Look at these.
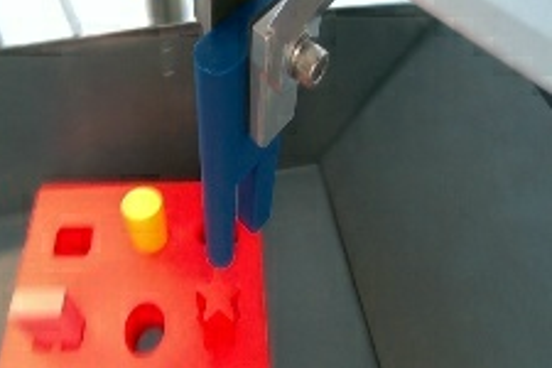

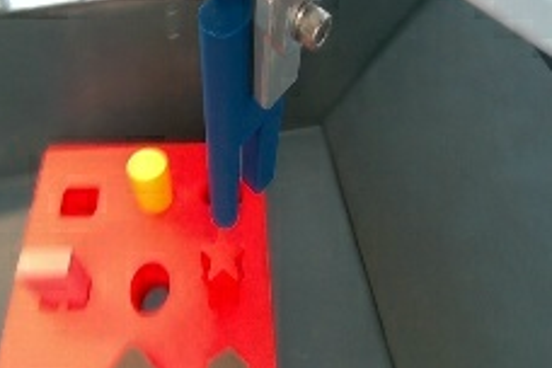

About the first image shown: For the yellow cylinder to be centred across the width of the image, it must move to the right.
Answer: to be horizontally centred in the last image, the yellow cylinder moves right.
